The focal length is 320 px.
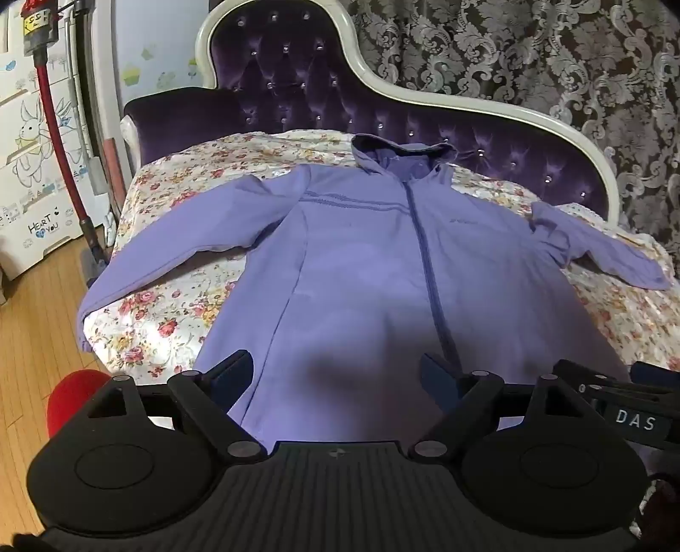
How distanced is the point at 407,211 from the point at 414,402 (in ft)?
0.992

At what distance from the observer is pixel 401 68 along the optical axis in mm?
722

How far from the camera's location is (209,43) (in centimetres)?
69.2

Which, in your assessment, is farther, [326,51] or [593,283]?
[326,51]

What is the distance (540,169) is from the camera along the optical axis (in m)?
0.614

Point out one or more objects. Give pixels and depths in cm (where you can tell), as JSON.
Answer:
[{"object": "purple tufted headboard", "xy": [340, 98], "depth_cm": 80.3}, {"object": "lilac hooded zip jacket", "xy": [361, 263], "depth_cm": 35.2}, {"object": "wooden floor", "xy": [30, 340]}, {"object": "red vacuum pole", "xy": [55, 140]}, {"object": "floral bedspread", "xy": [170, 306], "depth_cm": 33.7}]

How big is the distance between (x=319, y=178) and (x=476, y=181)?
1.313ft

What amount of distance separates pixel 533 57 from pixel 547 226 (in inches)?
18.91

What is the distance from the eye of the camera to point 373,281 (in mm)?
333

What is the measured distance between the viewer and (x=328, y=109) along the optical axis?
828 mm

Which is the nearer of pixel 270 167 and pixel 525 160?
pixel 270 167

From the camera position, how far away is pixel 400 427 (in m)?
0.209

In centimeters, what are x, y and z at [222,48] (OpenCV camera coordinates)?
(-34.0, -70.5, 71.1)

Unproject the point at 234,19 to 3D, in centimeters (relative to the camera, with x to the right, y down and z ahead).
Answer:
(-30.3, -79.6, 67.0)

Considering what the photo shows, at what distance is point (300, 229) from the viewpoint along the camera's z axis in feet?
1.284

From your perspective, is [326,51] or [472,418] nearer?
[472,418]

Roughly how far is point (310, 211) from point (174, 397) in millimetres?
363

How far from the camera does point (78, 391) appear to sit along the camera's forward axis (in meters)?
0.193
